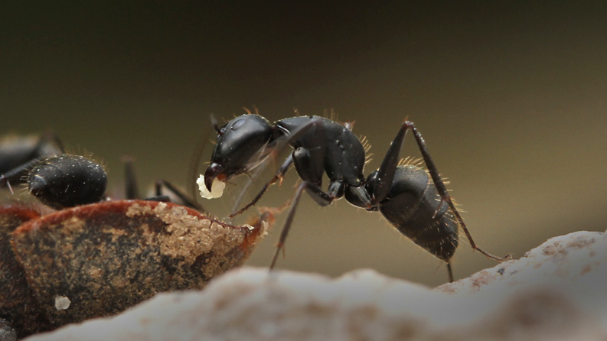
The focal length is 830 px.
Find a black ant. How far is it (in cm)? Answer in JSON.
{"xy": [346, 177], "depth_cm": 2.8}
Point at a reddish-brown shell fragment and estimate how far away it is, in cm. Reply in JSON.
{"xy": [124, 255], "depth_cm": 2.0}
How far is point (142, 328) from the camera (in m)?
0.016
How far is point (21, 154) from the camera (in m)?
0.033
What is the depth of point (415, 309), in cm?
1.5
